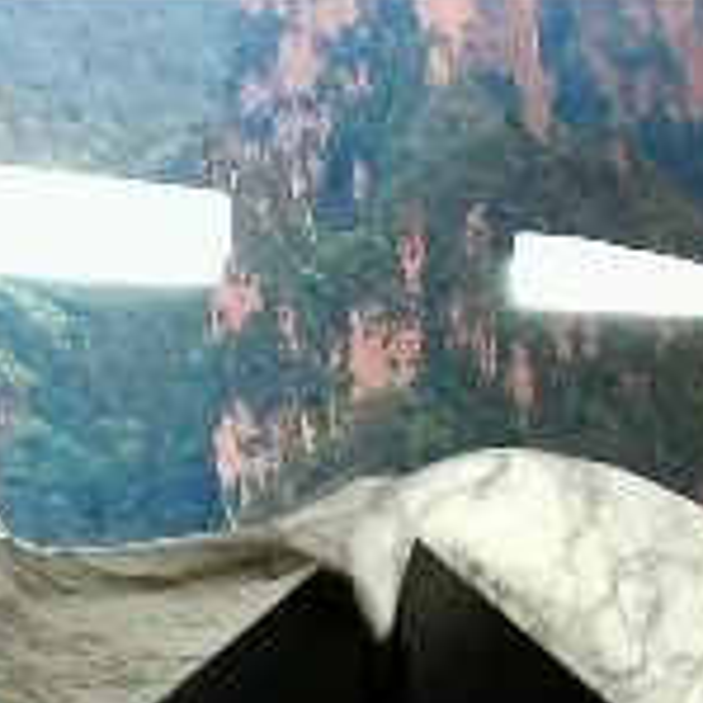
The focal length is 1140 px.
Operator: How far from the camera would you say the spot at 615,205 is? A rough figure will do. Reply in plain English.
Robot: About 651 millimeters from the camera.
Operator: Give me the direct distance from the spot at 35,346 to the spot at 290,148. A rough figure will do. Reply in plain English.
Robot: Straight line: 157 millimeters.
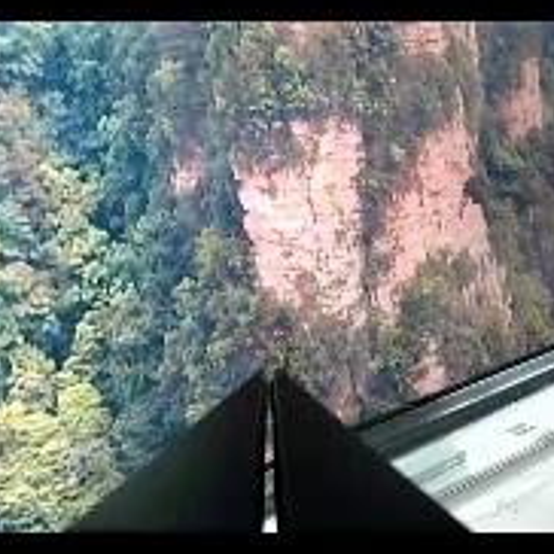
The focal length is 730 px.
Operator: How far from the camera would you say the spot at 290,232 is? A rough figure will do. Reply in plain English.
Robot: About 394 millimeters from the camera.
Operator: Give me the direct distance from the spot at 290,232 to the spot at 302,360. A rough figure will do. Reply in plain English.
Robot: Straight line: 70 millimeters.
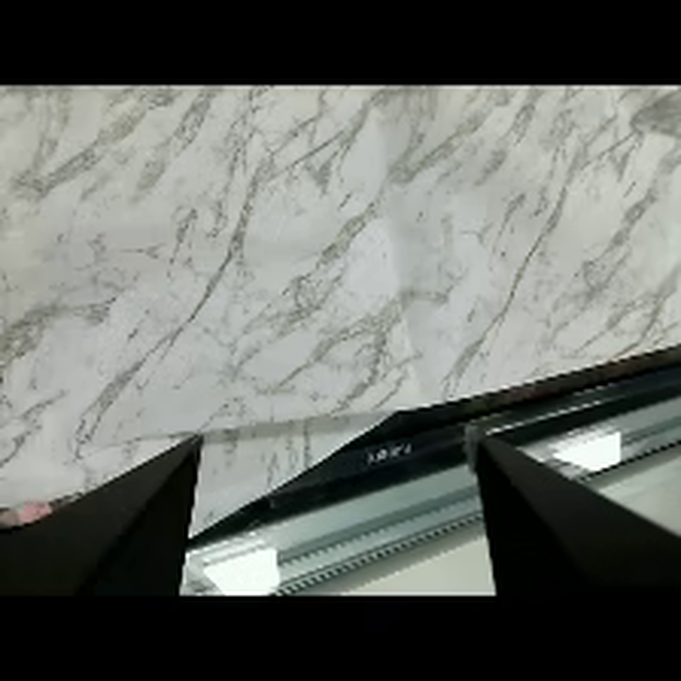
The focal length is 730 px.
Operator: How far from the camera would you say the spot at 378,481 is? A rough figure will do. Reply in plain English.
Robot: About 378 millimeters from the camera.
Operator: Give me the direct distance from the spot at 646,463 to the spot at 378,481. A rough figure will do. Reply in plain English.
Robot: Straight line: 244 millimeters.
